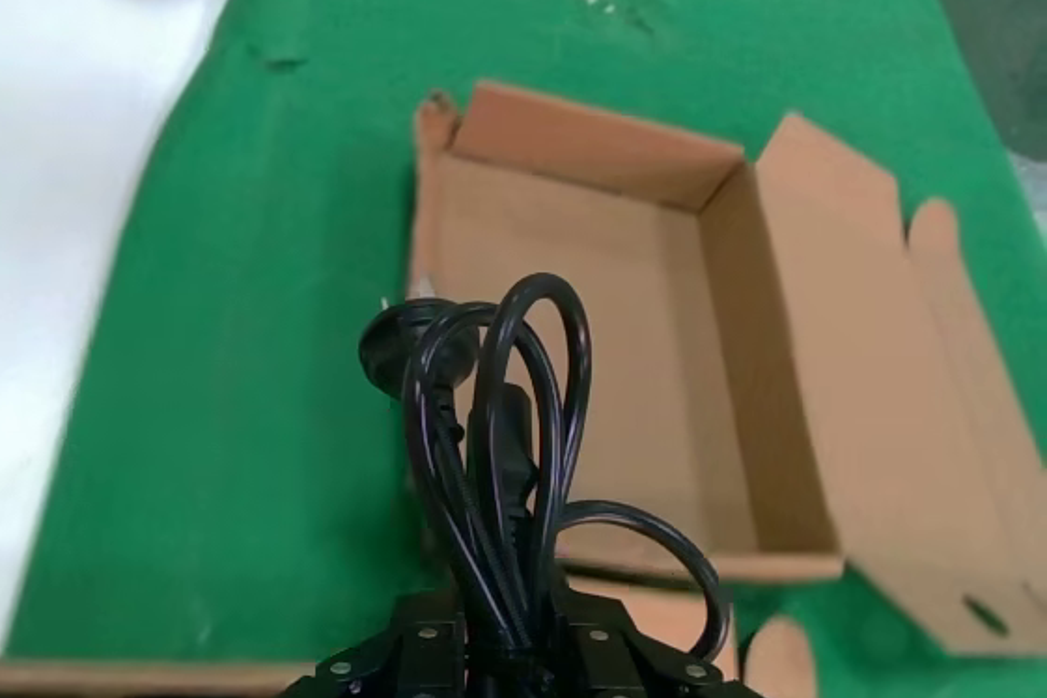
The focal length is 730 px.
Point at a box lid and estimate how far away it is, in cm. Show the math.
Pixel: (924, 448)
Edge pixels: (807, 122), (994, 652)
Apparent span = √((994 - 807)² + (652 - 122)²) = 562 px
True span ≈ 31.8 cm
Depth = focal length × true span / apparent span = 730 × 31.8 / 562 = 41.3 cm
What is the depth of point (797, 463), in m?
0.369
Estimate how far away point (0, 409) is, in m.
0.310
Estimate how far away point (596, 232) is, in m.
0.451
